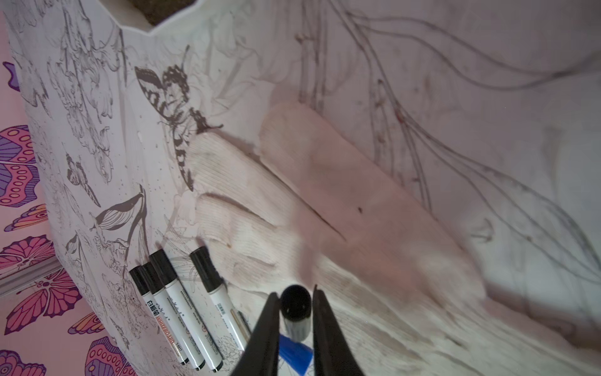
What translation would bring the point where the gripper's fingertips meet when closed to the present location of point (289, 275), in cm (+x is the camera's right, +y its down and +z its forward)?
(-0.4, 0.2, 3.6)

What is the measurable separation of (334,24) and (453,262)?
99mm

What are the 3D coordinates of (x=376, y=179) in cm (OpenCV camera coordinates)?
(3.5, -0.2, 9.0)

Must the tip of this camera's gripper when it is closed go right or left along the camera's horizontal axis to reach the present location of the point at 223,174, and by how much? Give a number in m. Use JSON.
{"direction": "left", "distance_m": 0.046}

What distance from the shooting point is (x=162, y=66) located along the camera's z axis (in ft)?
0.452

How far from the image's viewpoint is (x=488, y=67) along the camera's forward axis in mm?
64

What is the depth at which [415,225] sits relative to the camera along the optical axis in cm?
8.6

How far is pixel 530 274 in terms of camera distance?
75mm

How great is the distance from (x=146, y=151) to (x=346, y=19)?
181mm

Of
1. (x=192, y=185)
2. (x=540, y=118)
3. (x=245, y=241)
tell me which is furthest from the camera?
(x=192, y=185)

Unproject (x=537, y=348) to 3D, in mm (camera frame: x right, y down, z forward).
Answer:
(84, 53, 73)

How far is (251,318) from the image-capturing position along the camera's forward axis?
18.3 centimetres

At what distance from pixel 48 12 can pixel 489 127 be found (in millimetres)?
340

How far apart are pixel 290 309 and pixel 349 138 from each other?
0.075 m

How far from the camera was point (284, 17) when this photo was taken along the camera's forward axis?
9.0 cm

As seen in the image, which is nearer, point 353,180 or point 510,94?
point 510,94

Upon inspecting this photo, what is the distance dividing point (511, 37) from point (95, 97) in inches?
11.28

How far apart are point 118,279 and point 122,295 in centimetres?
4.1

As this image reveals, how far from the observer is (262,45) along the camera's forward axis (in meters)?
0.099

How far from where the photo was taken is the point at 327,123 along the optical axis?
0.093 meters

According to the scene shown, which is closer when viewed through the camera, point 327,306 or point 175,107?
point 327,306

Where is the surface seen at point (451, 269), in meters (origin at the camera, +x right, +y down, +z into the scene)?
(0.063, 0.032, 0.085)

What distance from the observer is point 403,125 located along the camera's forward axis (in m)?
0.080

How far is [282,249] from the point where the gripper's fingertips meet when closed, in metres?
0.036

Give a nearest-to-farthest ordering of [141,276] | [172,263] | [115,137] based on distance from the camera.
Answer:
1. [115,137]
2. [172,263]
3. [141,276]

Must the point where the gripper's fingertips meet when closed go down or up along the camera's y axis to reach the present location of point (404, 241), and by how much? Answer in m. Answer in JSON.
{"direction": "up", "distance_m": 0.028}

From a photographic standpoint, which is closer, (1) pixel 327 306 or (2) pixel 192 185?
(1) pixel 327 306
